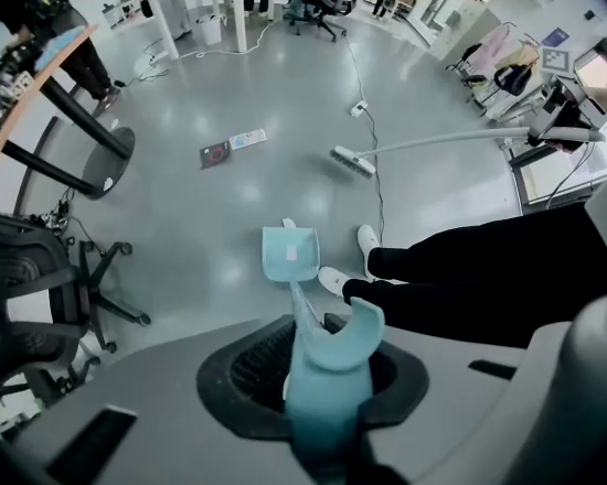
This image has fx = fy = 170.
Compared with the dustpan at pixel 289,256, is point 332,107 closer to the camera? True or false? False.
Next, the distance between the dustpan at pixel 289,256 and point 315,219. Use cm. They're about 24 cm apart.
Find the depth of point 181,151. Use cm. About 79 cm.
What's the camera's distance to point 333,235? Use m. That's 0.86 m.
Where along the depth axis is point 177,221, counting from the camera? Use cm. The camera is 75 cm from point 177,221.
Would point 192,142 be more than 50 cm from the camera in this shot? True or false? True.
